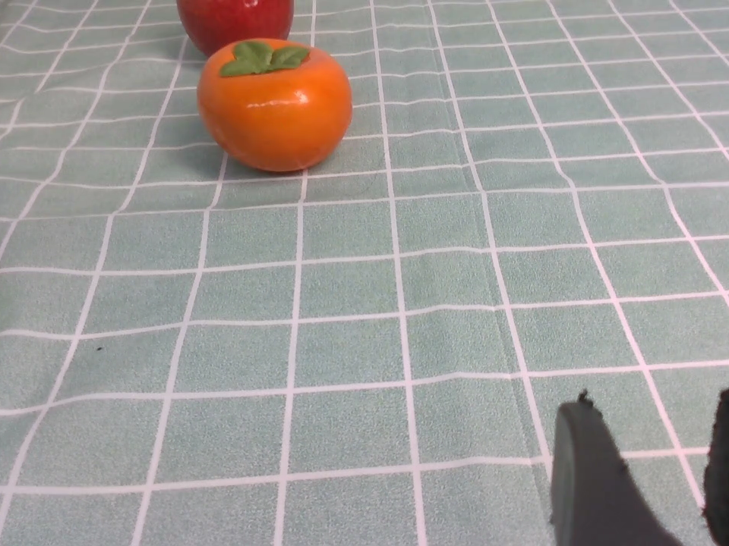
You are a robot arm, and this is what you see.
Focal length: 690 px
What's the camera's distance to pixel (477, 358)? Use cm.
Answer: ~28.6 centimetres.
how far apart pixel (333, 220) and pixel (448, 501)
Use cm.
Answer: ~17.1 centimetres.
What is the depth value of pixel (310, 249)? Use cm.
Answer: ~34.6 centimetres.
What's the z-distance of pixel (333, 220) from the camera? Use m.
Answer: ~0.362 metres.
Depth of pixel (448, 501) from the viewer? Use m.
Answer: ~0.237 metres.
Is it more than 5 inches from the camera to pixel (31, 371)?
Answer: Yes.
